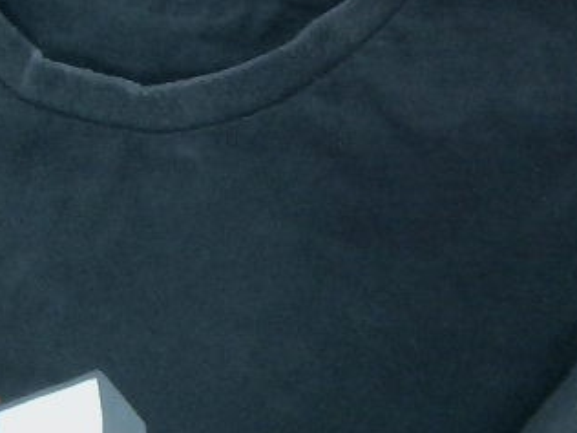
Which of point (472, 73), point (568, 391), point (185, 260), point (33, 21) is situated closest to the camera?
point (568, 391)

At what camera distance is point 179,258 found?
0.268 metres

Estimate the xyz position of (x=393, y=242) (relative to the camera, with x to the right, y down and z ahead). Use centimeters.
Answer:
(3.1, 0.8, 24.8)

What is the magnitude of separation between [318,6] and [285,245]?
0.247 ft

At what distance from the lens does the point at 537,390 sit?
230mm

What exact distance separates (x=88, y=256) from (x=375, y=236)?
0.301 feet

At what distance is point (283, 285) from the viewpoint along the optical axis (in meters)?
0.257

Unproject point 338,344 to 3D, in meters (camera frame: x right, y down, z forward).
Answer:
(0.015, 0.037, 0.250)

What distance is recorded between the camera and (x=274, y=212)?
10.22 inches

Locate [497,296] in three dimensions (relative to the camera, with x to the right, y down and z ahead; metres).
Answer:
(0.059, 0.023, 0.237)

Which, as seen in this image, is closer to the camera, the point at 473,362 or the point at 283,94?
the point at 473,362

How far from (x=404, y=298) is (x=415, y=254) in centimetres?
1.3

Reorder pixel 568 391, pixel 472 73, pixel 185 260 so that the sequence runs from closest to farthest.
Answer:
pixel 568 391, pixel 472 73, pixel 185 260

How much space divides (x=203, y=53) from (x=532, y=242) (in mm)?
118

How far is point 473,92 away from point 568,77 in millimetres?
28

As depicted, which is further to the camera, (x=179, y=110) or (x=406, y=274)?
(x=179, y=110)

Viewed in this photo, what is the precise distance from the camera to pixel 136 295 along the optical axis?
0.271 meters

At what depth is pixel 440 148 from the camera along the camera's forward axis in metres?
0.246

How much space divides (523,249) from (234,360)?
0.092m

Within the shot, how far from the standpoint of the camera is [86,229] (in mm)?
278

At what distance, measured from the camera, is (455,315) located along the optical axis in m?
0.240

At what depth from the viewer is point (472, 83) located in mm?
244

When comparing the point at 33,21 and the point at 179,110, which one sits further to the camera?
the point at 33,21
